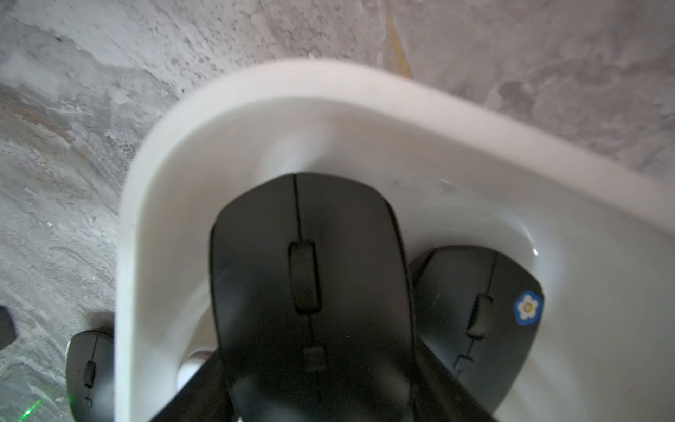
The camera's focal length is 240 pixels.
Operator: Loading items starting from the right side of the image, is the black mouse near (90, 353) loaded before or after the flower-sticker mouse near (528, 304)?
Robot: after
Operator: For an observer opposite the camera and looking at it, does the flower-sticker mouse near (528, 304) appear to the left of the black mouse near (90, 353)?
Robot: yes
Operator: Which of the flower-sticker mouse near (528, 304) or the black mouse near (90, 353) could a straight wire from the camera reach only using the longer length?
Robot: the black mouse
